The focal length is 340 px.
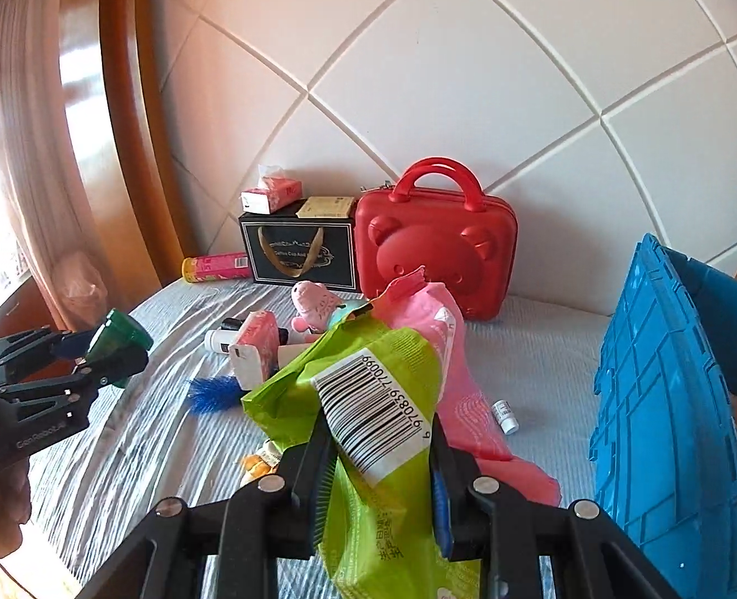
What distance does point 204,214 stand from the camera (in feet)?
3.13

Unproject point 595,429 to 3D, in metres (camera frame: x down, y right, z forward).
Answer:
(0.162, 0.298, 0.350)

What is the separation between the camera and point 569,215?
2.018ft

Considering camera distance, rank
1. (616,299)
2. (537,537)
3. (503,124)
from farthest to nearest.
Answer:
(616,299), (503,124), (537,537)

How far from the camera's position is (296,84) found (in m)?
0.65

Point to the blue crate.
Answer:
(665, 429)

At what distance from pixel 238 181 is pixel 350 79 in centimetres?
41.4

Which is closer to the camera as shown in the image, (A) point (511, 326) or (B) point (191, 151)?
(A) point (511, 326)

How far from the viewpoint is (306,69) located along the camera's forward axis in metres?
0.62

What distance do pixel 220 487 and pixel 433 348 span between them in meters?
0.46

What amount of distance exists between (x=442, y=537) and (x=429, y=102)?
0.70 m

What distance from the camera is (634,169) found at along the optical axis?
497 millimetres

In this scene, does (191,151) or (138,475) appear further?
(191,151)

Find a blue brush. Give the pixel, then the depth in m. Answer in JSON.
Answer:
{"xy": [213, 393], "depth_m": 0.530}

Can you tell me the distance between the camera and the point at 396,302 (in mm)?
136

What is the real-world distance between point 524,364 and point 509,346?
51 mm

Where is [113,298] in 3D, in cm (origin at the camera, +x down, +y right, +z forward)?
(-4.0, -120.2, 129.1)

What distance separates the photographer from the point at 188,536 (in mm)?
56

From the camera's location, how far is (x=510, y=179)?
2.054 feet
